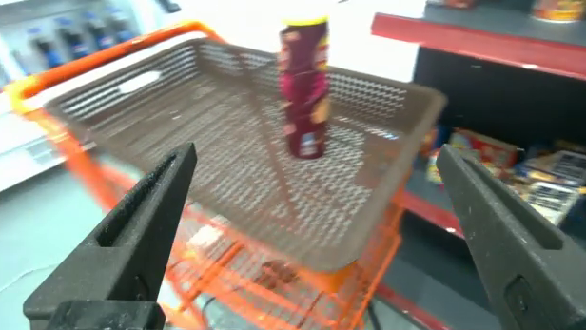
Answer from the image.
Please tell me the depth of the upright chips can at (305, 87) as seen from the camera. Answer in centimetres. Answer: 40.2 cm
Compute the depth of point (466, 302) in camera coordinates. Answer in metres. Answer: 0.945 m
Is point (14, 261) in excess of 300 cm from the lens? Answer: no
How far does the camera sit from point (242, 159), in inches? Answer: 20.1 in
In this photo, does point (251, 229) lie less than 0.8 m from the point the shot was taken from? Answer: yes
